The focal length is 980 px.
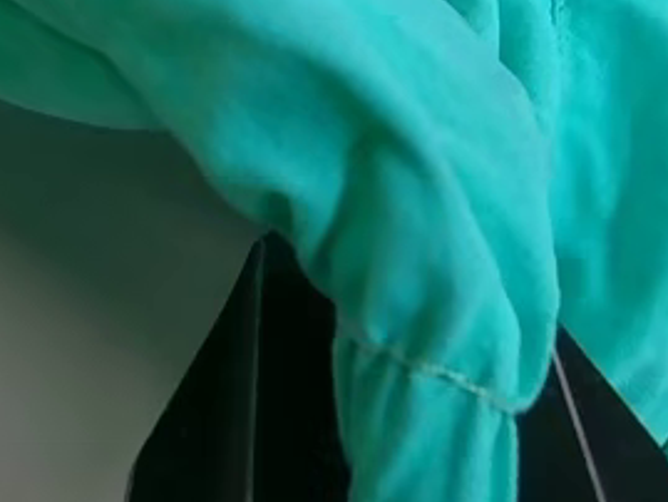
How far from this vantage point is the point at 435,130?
6.4 cm

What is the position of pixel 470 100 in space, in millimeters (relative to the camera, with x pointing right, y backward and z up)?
(9, -66, 10)

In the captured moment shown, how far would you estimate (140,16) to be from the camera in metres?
0.068

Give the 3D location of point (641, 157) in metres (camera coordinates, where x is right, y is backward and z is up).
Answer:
(0.036, -0.113, 0.011)

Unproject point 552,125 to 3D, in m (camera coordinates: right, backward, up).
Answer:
(0.024, -0.109, 0.014)

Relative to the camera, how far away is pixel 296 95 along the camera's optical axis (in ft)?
0.213

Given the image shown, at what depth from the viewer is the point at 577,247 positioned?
11.3 cm

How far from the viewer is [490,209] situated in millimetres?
65

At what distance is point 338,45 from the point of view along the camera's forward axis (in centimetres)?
6.4

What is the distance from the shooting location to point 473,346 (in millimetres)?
62

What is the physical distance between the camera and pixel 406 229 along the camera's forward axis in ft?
0.206

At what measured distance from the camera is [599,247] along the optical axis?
0.113 metres
